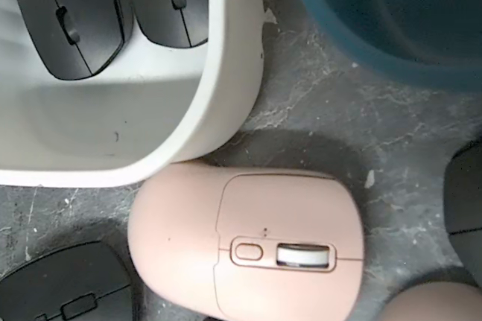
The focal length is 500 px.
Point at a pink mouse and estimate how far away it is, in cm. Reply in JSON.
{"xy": [246, 241], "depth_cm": 18.6}
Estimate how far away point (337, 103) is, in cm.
21.0
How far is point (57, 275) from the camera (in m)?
0.240
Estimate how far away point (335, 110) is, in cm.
21.1
